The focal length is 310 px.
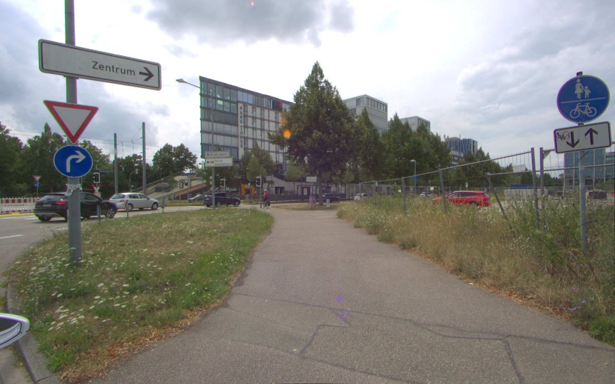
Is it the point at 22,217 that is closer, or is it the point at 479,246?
the point at 479,246

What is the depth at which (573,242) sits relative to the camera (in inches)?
179

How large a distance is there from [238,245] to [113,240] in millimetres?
3566

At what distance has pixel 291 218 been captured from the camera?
18.6 m

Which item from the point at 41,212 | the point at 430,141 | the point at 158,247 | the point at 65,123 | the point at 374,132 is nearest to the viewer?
the point at 65,123

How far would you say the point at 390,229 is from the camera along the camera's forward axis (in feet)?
31.9

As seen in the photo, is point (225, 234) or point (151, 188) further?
point (151, 188)

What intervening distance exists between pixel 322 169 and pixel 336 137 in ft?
10.7

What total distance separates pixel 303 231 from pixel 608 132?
9.27 m

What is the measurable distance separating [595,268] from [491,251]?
5.73 ft

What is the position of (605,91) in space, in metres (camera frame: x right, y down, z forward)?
(3.91, -1.34, 4.13)

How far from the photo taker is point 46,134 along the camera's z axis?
49419 mm

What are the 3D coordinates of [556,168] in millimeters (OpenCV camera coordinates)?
(3676, -413, 4643)

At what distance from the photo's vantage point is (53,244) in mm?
8026

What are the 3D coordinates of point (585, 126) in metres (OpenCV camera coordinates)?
(3.67, -0.91, 4.15)

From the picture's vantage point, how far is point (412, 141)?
4600cm

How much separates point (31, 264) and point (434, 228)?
7.75 meters

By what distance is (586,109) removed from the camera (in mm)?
4208

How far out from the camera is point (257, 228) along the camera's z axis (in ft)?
39.3

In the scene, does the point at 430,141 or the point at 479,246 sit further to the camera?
the point at 430,141

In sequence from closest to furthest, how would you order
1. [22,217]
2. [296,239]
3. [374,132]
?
[296,239] < [22,217] < [374,132]

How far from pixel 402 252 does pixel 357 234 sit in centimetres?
360

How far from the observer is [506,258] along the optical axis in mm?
5102
